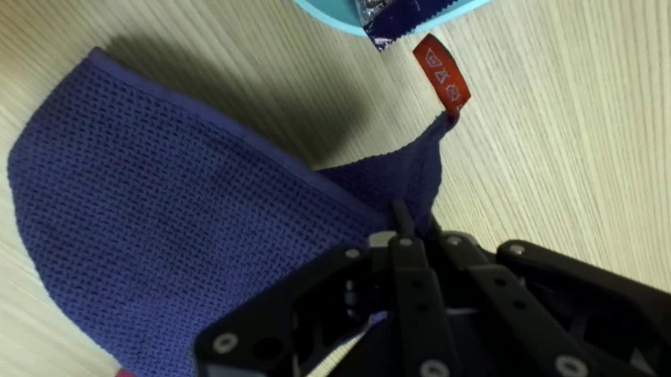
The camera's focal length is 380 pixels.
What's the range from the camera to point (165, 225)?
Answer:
20.8 cm
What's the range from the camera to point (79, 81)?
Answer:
20.1 cm
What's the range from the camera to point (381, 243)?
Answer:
13.2 cm
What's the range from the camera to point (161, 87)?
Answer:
19.9 cm
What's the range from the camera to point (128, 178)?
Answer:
20.6 cm
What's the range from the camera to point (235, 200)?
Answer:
19.7 cm
